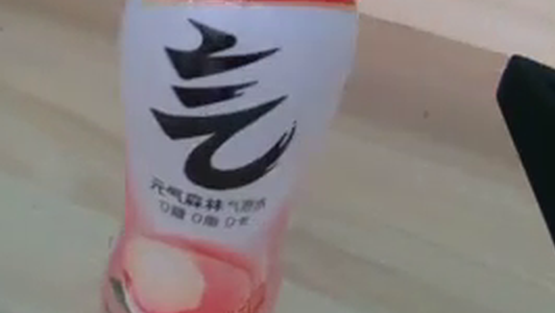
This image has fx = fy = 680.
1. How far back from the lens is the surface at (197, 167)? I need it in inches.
7.2 in from the camera.
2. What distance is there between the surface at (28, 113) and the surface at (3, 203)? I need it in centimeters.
About 7.0 cm apart.
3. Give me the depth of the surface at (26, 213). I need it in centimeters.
The depth is 29.5 cm.
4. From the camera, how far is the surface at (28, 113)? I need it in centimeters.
Estimated at 35.0 cm.
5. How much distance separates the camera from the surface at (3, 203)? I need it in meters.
0.297 m from the camera.
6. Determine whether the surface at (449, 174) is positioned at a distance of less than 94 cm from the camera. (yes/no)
yes
